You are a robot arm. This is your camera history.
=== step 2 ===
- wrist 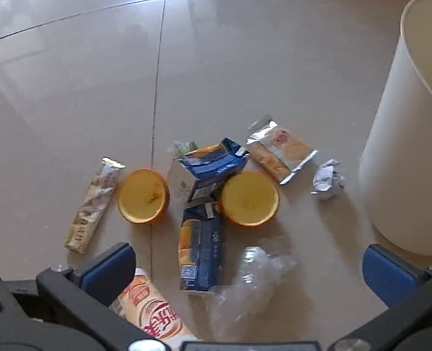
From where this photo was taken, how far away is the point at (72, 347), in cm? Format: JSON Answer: {"result_cm": 6.0}
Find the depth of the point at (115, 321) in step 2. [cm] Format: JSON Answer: {"result_cm": 7.2}
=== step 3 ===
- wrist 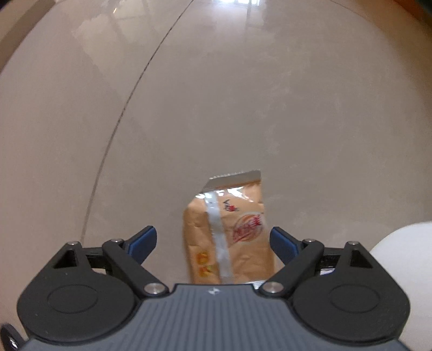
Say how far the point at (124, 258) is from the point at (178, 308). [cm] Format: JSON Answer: {"result_cm": 3.9}
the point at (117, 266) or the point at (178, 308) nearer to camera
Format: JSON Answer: {"result": "point at (178, 308)"}
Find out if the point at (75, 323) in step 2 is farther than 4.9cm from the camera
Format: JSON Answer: {"result": true}
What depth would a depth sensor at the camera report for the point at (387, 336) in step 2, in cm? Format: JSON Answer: {"result_cm": 6.1}
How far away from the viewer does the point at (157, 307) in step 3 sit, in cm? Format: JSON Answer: {"result_cm": 5.0}
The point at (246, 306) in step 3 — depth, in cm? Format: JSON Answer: {"result_cm": 5.2}
